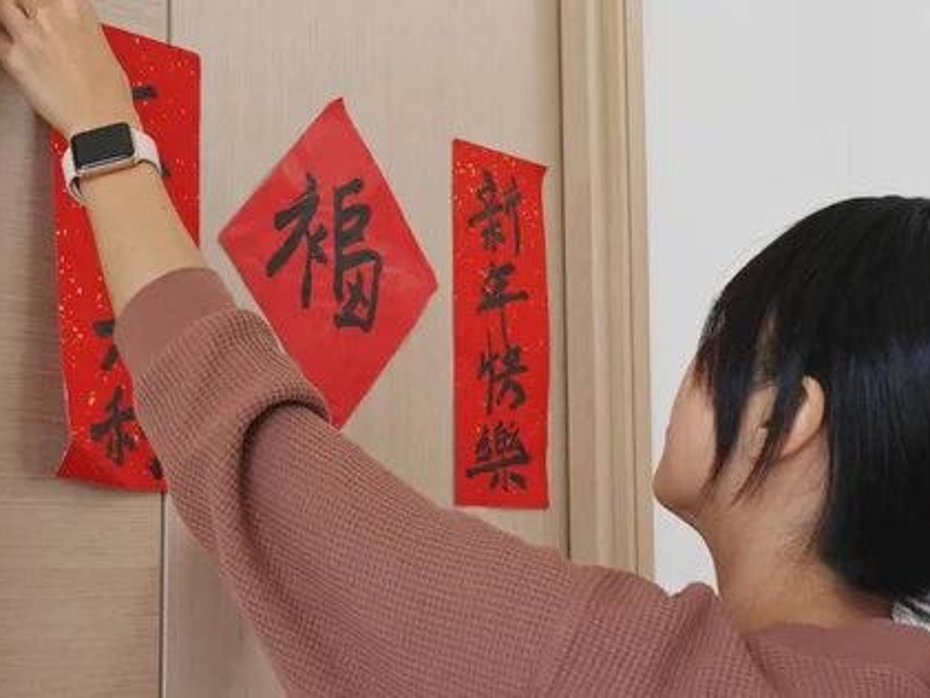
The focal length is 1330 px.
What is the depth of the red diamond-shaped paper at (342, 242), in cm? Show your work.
Endpoints: (335, 100), (342, 424)
Actual size ≈ 28.8 cm
Apparent size = √((342 - 335)² + (424 - 100)²) = 324 px
Depth = focal length × actual size / apparent size = 1330 × 28.8 / 324 = 118.2 cm
